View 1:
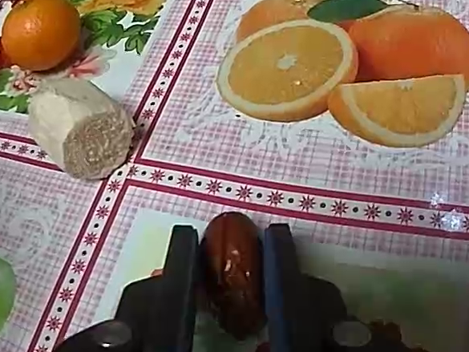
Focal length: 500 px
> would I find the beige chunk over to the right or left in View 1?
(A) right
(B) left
B
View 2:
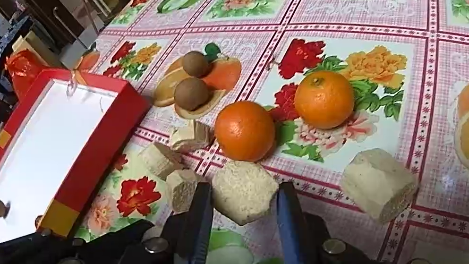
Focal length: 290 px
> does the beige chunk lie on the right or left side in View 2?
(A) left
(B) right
B
